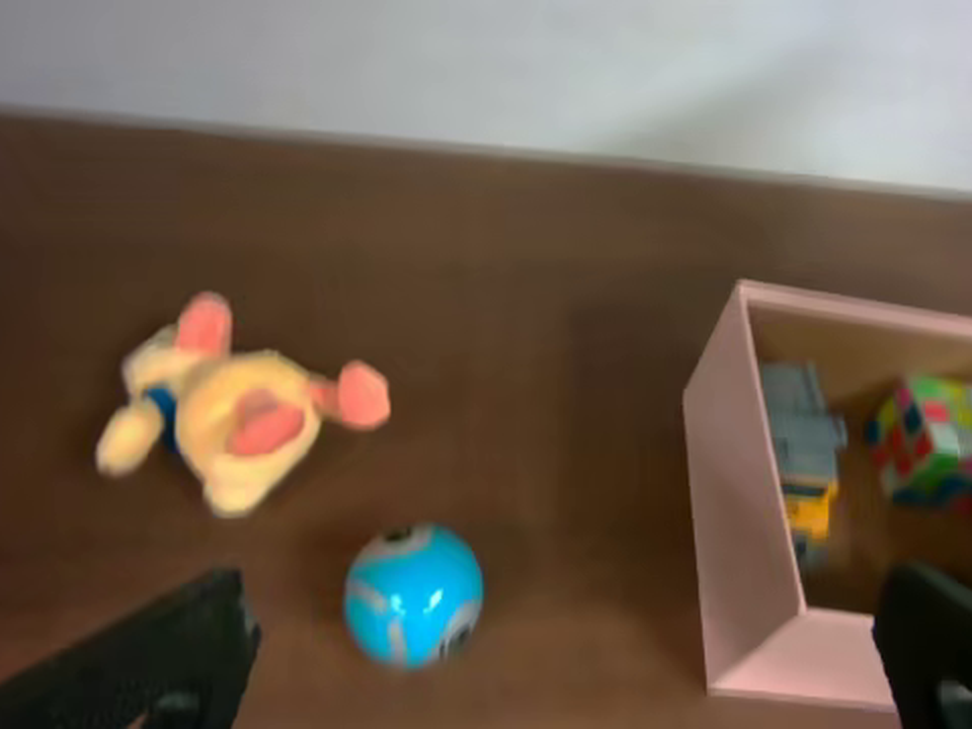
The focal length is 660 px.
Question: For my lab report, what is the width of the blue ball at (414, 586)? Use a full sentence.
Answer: The width across the blue ball at (414, 586) works out to 2.2 inches.

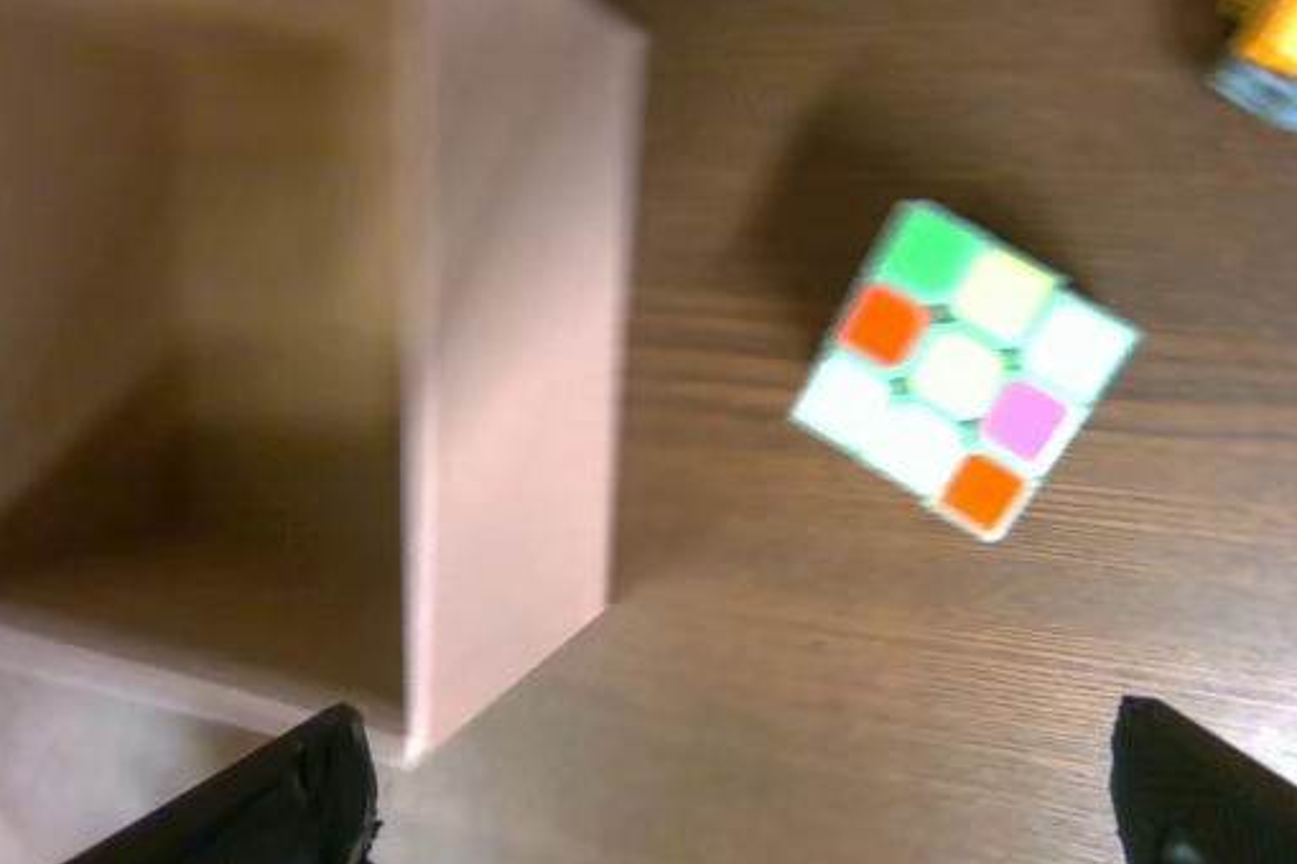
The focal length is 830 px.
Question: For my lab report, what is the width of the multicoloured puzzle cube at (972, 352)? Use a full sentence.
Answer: The width across the multicoloured puzzle cube at (972, 352) works out to 2.3 inches.

